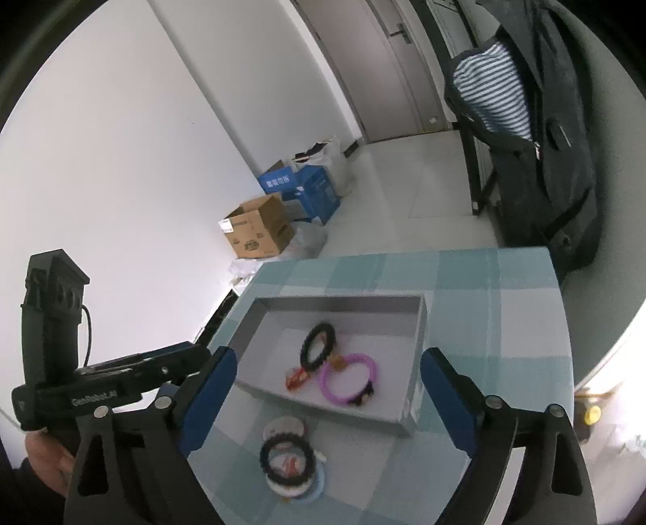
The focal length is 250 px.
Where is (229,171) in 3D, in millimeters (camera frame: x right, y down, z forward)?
(-507, -548, 1097)

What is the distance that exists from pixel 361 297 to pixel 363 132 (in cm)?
243.5

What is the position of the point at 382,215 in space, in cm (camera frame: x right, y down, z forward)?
(26.0, -32.0, 118.2)

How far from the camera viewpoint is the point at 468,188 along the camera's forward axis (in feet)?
3.438

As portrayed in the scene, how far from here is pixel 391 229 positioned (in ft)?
3.518

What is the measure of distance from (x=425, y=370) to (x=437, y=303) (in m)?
0.154

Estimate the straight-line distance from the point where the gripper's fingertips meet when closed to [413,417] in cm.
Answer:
8.9

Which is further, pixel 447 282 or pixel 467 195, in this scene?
pixel 467 195

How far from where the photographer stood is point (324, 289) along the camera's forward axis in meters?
0.329

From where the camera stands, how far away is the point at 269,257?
41.49 inches

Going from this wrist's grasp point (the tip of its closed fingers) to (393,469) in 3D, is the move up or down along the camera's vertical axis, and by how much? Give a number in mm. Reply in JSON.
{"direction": "down", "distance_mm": 107}

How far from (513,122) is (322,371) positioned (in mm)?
363

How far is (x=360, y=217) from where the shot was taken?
4.120 feet

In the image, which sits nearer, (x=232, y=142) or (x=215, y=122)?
(x=215, y=122)

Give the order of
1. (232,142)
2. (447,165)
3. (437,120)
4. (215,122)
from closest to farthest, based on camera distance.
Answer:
(215,122) < (232,142) < (447,165) < (437,120)

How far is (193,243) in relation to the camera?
0.989 m

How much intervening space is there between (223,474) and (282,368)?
0.143m

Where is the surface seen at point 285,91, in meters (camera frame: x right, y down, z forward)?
(-0.315, -1.344, 1.380)

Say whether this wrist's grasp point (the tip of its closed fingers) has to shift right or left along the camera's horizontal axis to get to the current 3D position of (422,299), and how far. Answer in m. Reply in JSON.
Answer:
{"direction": "right", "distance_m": 0.067}

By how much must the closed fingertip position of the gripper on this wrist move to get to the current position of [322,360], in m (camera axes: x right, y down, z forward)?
(-0.008, 0.038, 0.095)

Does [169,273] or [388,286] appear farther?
[169,273]

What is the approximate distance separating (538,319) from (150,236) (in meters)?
1.158

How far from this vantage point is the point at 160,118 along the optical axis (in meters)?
0.742

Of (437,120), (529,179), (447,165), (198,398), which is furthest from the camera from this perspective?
(437,120)

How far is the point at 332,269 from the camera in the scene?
13.83 inches

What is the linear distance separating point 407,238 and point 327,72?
1903 mm

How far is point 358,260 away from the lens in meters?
0.341
